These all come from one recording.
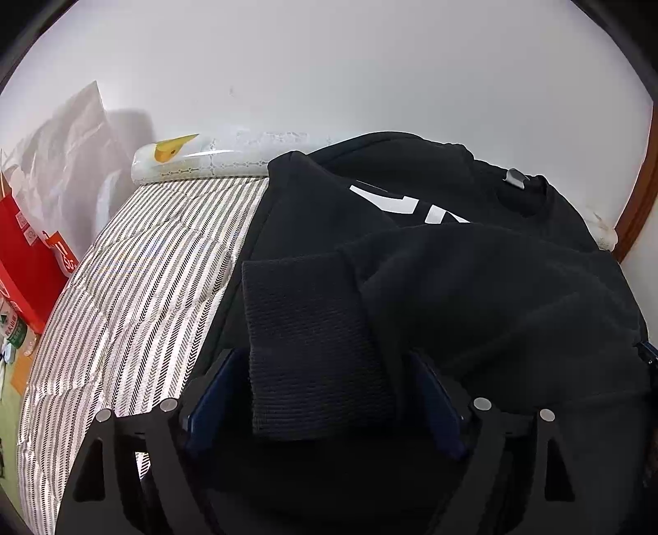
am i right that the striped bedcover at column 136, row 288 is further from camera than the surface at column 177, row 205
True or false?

false

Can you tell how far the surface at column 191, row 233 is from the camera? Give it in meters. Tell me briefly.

Roughly 0.180 meters from the viewpoint.

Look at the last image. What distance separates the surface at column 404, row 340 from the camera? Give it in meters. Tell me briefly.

0.110 meters from the camera.

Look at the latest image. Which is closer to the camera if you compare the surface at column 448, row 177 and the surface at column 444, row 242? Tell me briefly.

The surface at column 444, row 242, I think.

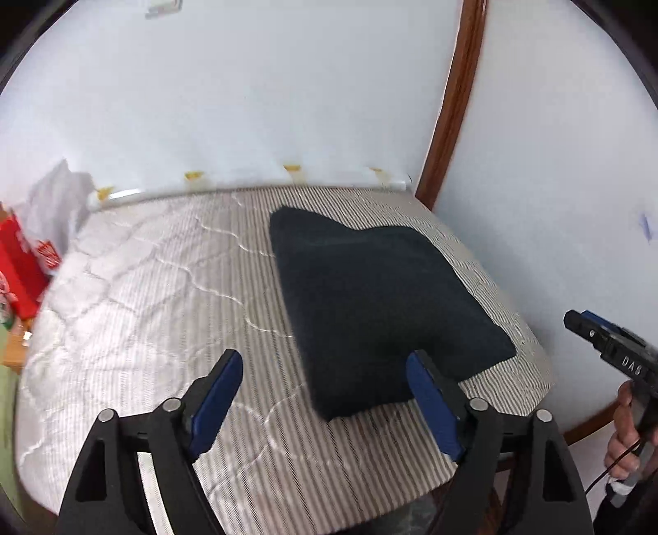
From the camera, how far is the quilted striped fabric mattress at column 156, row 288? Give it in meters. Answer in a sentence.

The camera is 0.299 meters from the quilted striped fabric mattress at column 156, row 288.

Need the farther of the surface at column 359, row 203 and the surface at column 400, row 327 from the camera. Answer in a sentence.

The surface at column 359, row 203 is farther.

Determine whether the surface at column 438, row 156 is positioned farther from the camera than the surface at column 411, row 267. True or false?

true

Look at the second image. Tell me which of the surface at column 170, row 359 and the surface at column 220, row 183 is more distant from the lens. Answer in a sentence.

That's the surface at column 220, row 183.

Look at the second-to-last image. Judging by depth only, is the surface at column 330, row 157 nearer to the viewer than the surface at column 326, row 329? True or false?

false

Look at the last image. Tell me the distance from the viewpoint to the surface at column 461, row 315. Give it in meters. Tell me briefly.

0.292 meters, roughly.

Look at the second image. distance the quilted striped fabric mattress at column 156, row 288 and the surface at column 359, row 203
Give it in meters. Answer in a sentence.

The distance is about 0.454 meters.

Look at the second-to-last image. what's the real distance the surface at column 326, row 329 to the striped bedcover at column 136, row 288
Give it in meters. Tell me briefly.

Around 0.141 meters, point to point.

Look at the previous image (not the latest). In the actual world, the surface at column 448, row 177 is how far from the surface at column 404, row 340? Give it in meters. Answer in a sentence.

I get 0.185 meters.

